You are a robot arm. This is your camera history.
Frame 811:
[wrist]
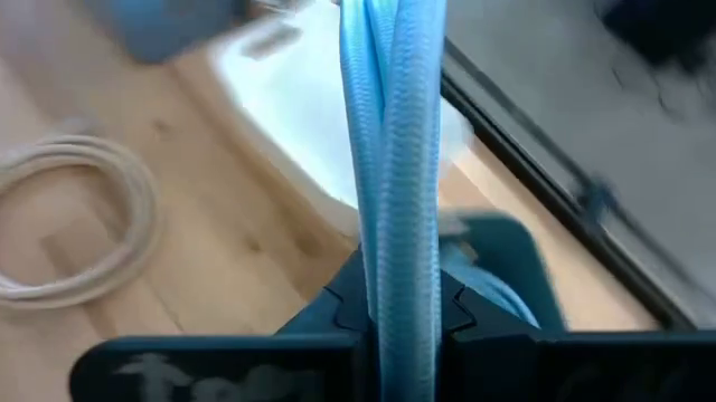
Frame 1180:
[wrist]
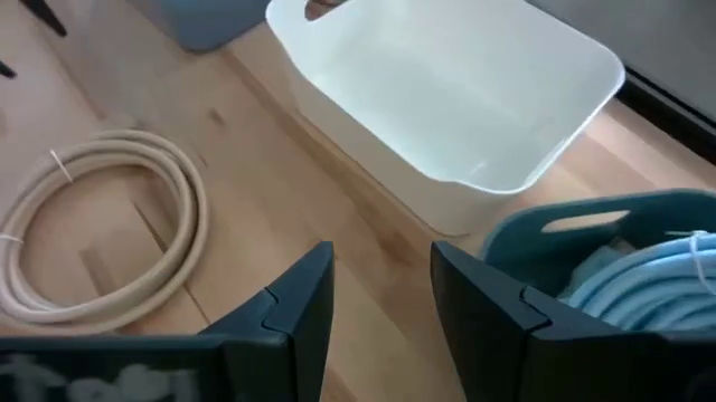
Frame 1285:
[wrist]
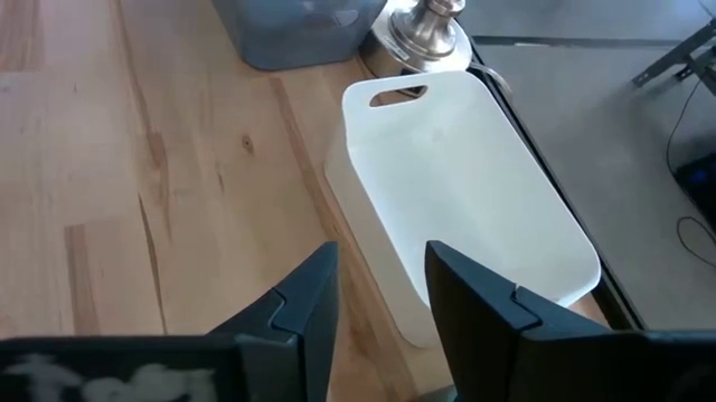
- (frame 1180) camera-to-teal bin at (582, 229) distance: 20.0 cm
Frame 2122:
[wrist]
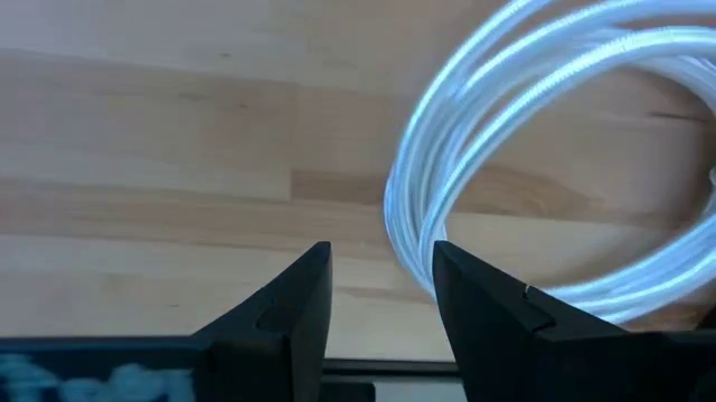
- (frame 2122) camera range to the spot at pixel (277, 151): 15.3 cm
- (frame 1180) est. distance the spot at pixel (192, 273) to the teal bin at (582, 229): 23.4 cm
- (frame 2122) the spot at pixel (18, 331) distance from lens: 18.6 cm
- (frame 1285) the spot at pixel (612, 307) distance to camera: 33.8 cm
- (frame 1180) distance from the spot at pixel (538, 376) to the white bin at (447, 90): 27.9 cm
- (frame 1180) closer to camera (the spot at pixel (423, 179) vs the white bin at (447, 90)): the spot at pixel (423, 179)
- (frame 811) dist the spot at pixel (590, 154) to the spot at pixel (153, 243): 191.0 cm
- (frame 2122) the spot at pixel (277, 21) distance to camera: 12.9 cm
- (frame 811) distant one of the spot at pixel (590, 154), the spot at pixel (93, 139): the spot at pixel (590, 154)
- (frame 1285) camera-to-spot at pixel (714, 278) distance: 180.5 cm
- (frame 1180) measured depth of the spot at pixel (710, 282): 15.3 cm
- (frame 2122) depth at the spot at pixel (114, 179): 15.1 cm
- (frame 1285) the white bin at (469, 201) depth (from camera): 34.1 cm
